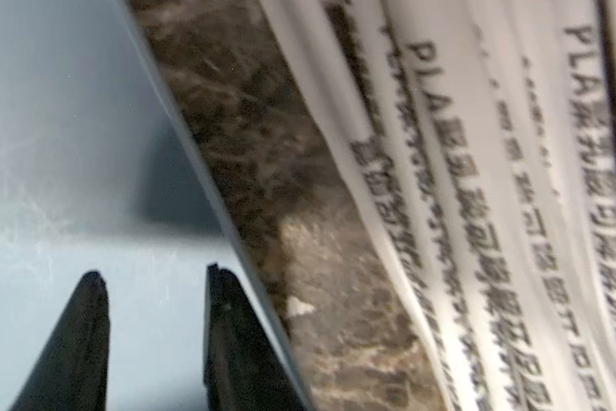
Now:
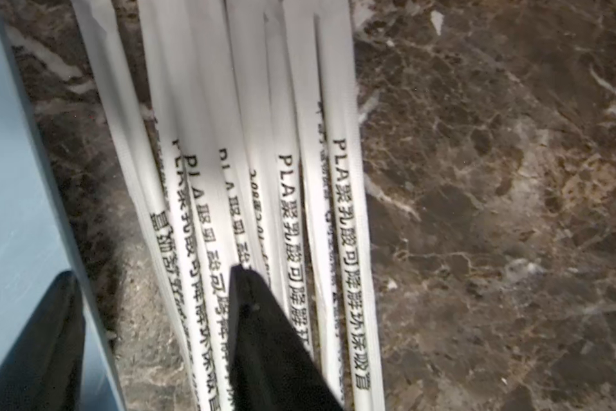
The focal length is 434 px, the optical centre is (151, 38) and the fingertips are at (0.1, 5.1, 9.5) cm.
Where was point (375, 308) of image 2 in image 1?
out of view
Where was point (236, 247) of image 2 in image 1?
[513, 180]
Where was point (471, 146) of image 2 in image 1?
out of view
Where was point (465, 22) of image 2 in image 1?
out of view
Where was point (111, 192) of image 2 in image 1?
[285, 118]
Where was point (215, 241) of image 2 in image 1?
[477, 173]
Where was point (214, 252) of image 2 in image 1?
[474, 192]
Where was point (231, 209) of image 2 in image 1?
[500, 122]
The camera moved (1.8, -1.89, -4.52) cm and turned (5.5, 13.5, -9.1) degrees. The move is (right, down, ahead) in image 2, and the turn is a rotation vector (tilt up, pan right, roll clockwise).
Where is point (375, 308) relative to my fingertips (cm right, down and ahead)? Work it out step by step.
In image 1: out of view, so can't triangulate
Depth ≈ 16.8 cm
Right of the camera ≈ 8.7 cm
Down from the camera ≈ 9.7 cm
Offset = (right, down, depth) - fingertips = (8.7, 9.7, 16.8) - (0.1, 5.1, 9.5) = (8.6, 4.6, 7.3) cm
Is that point where the fingertips would close? no
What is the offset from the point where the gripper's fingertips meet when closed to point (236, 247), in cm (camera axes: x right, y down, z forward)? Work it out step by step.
In image 1: (513, 180)
Lens distortion: small
Corrected for the turn = (513, 180) rotated by (-5.5, -13.5, 9.1) degrees = (350, 247)
Shift in x = 350 - 236 = 114 px
Pixels from centre = 350 - 151 = 199 px
Depth = (focal length × move right - pixels from centre × move ahead) / shift = (434 × 1.8 - 199 × (-4.52)) / 114 = (781.2 - (-899.48)) / 114 = 1680.68 / 114 = 14.7 cm
Right of the camera ≈ 2.9 cm
Down from the camera ≈ 6.6 cm
Offset = (right, down, depth) - fingertips = (2.9, 6.6, 14.7) - (0.1, 5.1, 9.5) = (2.8, 1.5, 5.2) cm
Is that point where the fingertips would close? no
